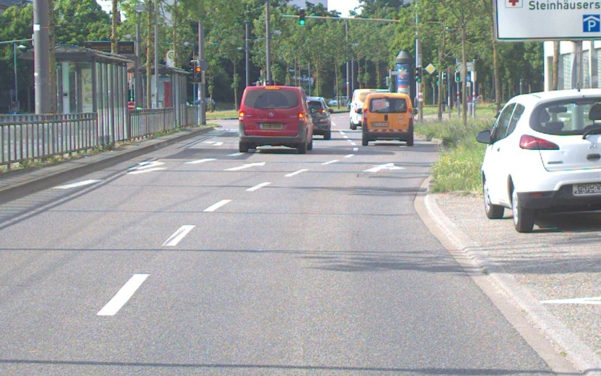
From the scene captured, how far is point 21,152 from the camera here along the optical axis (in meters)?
32.2

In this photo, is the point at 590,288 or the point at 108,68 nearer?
the point at 590,288

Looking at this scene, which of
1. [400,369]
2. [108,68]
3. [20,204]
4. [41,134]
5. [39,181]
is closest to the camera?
[400,369]

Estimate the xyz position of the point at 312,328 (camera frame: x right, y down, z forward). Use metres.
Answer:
(0.08, 0.94, 12.63)

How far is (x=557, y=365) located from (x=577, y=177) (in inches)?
353

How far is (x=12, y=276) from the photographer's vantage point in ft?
51.6

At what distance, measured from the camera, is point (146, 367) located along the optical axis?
10.8 metres

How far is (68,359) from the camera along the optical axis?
1094 centimetres

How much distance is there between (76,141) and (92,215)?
1624 centimetres

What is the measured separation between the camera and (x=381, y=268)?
1674 centimetres

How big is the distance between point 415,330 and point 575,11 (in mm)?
18228

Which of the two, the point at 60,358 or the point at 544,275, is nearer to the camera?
the point at 60,358

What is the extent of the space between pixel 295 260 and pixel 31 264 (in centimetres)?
249

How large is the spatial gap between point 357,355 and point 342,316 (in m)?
1.78

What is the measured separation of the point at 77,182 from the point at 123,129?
17.6 m

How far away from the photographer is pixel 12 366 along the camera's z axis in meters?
10.6

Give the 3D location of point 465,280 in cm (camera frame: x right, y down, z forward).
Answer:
(139, 77, 1573)

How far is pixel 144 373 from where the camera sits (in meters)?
10.6

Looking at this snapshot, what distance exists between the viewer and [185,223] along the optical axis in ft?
72.4

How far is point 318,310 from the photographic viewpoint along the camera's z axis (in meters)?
13.7

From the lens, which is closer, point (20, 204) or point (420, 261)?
point (420, 261)

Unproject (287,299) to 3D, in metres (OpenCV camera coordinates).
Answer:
(-0.10, 0.84, 14.19)

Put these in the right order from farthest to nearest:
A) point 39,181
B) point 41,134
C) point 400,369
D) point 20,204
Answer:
point 41,134 > point 39,181 > point 20,204 > point 400,369
